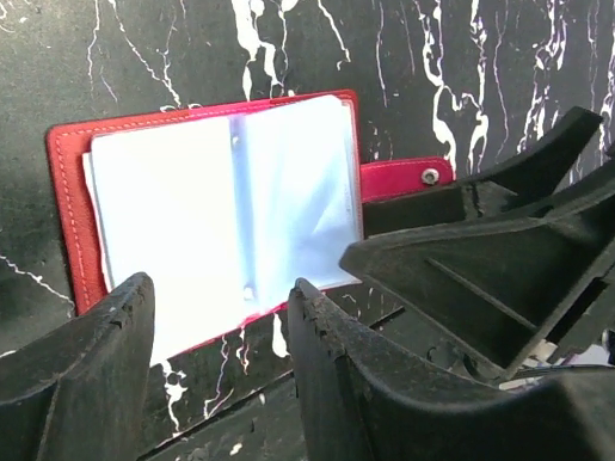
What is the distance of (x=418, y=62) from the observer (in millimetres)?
310

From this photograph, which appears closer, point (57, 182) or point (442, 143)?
point (57, 182)

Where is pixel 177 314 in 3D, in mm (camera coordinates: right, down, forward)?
(-55, 36, 214)

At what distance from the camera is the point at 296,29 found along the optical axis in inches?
9.49

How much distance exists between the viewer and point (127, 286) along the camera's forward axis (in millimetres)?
129

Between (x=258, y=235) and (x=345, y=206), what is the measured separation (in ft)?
0.166

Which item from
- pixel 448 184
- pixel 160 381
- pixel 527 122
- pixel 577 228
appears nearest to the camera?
pixel 577 228

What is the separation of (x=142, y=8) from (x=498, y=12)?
0.260m

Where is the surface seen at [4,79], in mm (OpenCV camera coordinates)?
(-100, -50, 157)

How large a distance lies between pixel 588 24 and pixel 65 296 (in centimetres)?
46.0

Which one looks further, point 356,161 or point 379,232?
point 379,232

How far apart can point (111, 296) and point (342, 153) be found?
16.1cm

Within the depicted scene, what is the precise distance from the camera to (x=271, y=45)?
232 millimetres

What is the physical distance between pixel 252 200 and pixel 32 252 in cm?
9.5

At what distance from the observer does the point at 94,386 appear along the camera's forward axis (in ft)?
0.258

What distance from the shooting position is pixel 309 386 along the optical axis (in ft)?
0.362

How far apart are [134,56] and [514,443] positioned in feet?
0.610

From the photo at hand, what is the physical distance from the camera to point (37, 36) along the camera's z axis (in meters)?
0.162

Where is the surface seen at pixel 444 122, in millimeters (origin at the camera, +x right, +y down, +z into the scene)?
(84, -68, 340)

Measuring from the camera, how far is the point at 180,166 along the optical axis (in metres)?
0.202

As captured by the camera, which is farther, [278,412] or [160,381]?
[278,412]

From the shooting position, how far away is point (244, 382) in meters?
0.262

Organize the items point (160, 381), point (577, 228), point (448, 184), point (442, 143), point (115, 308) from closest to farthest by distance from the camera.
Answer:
1. point (115, 308)
2. point (577, 228)
3. point (160, 381)
4. point (448, 184)
5. point (442, 143)
